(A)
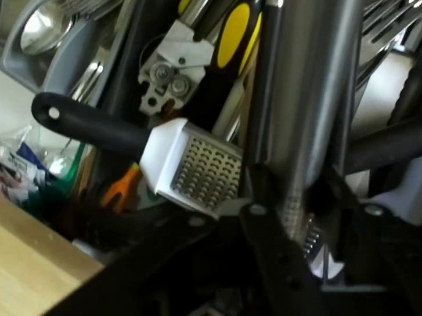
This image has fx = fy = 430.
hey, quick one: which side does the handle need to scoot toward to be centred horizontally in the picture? Right
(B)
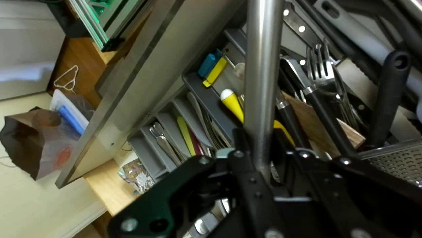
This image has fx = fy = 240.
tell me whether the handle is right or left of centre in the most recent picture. Right
